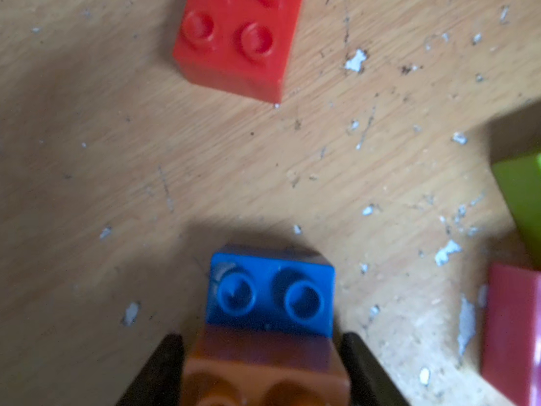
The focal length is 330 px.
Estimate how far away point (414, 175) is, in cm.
10.1
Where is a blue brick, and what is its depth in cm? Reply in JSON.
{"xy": [271, 298], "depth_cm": 8.3}
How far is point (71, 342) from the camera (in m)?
0.100
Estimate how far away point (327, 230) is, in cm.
10.0
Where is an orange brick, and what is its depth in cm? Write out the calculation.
Location: (263, 399)
Edge pixels: (181, 387), (348, 404)
Apparent span = √((348 - 181)² + (404 - 387)²) = 168 px
Physical span ≈ 3.5 cm
Depth = focal length × physical span / apparent span = 330 × 3.5 / 168 = 6.9 cm
